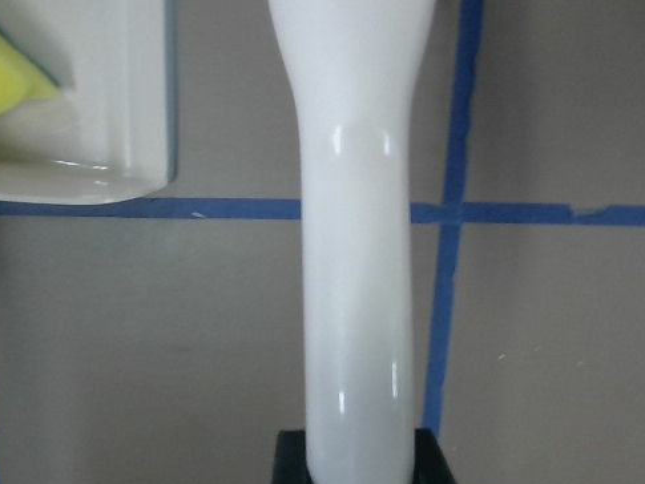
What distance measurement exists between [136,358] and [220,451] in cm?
6.8

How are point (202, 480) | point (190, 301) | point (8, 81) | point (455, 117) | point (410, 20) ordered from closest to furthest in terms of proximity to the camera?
point (410, 20) → point (8, 81) → point (455, 117) → point (190, 301) → point (202, 480)

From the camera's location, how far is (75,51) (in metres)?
0.266

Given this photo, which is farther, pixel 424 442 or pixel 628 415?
pixel 628 415

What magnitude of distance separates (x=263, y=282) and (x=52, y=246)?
105 millimetres

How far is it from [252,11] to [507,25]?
109 mm

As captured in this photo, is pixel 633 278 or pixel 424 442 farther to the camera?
pixel 633 278

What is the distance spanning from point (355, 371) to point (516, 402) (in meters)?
0.213

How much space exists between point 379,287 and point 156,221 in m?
0.187

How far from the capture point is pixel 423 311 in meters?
0.303

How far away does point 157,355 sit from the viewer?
31.3 cm

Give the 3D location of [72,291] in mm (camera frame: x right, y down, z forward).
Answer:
(-124, 25, 304)

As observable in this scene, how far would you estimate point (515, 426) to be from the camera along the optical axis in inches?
12.56

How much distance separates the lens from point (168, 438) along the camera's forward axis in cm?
32.6

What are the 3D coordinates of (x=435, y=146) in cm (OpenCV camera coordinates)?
(5.1, -4.3, 28.0)

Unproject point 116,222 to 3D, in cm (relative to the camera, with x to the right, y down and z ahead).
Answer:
(-9.9, -0.9, 29.4)

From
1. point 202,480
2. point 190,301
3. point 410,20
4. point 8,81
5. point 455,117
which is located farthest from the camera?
point 202,480

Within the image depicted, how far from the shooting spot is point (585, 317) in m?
0.301

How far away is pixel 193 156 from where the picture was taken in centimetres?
28.4

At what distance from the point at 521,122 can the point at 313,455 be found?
194mm

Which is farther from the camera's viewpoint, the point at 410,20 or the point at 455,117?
the point at 455,117

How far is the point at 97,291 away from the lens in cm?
30.4

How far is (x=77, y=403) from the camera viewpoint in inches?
12.65
